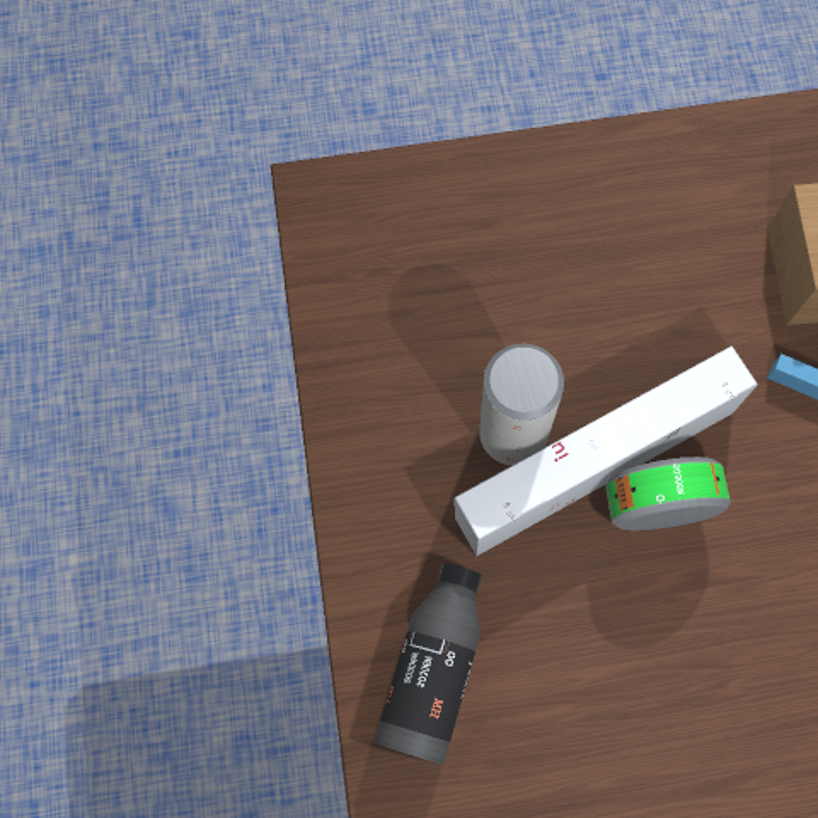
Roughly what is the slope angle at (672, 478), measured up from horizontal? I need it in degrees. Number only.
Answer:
5
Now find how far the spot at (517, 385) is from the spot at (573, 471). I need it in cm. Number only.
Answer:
8.5
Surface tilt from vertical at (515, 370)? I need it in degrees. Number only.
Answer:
90
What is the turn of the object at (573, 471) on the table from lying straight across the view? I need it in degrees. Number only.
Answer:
28
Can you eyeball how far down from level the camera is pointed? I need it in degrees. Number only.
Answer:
73
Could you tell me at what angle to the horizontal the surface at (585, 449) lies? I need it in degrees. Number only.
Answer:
0
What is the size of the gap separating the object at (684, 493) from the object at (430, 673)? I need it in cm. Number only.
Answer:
10.2
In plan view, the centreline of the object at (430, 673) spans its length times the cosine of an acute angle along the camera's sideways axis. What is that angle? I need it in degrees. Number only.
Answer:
73
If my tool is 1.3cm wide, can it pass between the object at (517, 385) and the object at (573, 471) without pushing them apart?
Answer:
no
